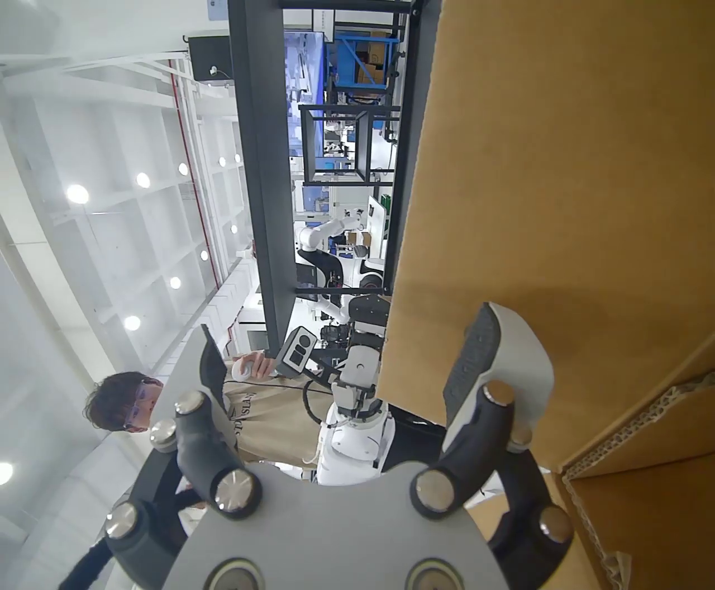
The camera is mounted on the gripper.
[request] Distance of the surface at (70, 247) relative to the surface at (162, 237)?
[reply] 1.38 m
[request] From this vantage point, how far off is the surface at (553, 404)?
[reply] 0.13 m
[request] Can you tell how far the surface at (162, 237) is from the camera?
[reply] 3.93 m
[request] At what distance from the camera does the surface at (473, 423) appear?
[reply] 0.07 m
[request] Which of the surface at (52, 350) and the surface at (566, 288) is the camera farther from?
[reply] the surface at (52, 350)
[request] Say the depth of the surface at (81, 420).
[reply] 2.63 m
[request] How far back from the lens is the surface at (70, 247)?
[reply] 2.59 m
